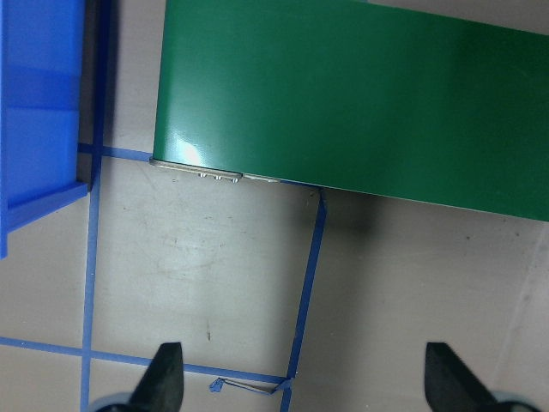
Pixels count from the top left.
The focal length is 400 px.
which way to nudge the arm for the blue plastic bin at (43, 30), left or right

left

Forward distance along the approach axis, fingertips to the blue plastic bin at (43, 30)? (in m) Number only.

0.171

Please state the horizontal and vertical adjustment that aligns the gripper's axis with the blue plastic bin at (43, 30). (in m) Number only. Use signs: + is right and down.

-0.197, -0.180

